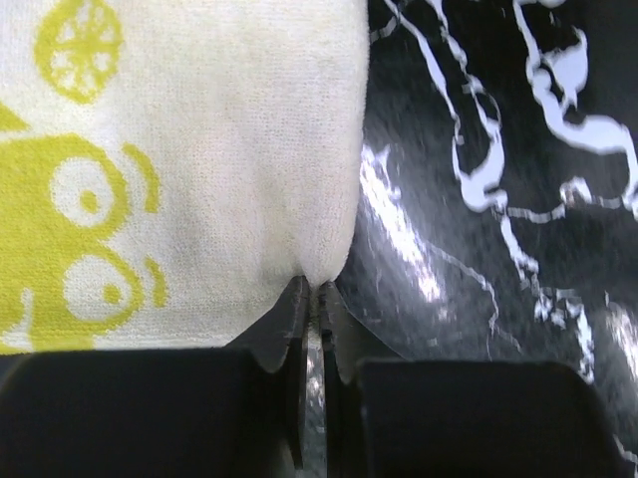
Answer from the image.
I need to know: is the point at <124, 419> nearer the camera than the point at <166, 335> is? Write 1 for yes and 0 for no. 1
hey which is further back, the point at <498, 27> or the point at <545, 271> Looks like the point at <545, 271>.
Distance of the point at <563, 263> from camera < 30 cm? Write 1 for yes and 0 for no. 1
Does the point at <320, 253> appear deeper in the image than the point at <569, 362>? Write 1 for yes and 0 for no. 0
